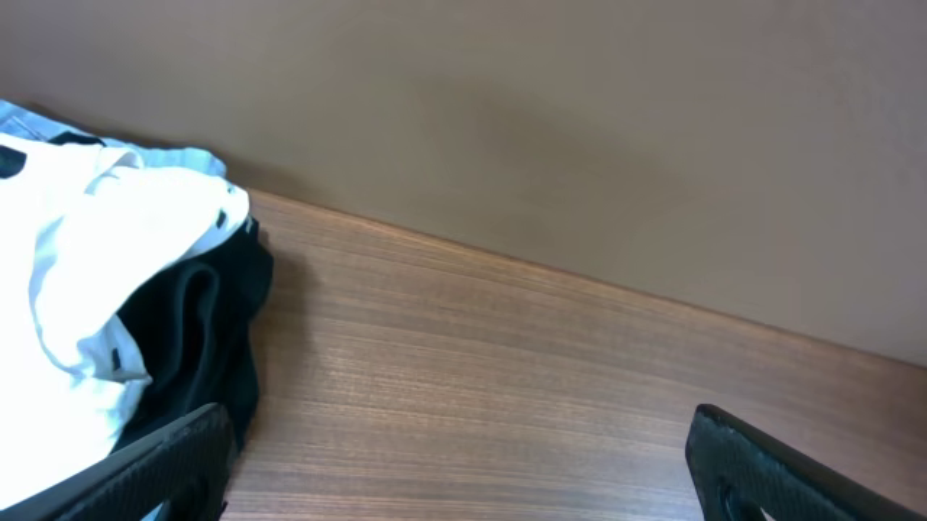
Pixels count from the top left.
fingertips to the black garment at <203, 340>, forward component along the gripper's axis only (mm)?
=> Approximately 153 mm.
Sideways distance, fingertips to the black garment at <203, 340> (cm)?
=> From here, 15.2 cm left.
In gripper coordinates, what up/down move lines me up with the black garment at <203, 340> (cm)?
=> It's 8.9 cm down in the gripper's frame.
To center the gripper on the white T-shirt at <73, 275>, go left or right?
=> Going by the photo, left.
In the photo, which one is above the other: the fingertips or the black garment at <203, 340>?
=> The black garment at <203, 340> appears above the fingertips in the photo.
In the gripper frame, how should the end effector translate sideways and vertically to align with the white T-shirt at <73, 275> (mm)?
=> Go 194 mm left and 36 mm down.
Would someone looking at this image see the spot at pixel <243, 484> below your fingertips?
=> Yes.
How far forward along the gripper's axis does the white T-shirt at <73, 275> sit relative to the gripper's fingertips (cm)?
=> 13.3 cm forward.
